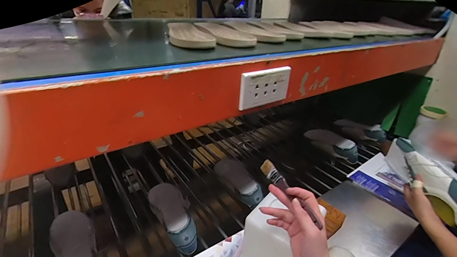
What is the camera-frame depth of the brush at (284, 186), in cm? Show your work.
Opposite edges: (263, 162), (320, 230)
True size parallel to the image plane ≈ 17.2 cm
Apparent size = sqrt((320 - 263)^2 + (230 - 162)^2) = 89 px
Focal length ≈ 240 px
Distance from the camera = focal length * true size / apparent size = 240 * 17.2 / 89 = 46.4 cm
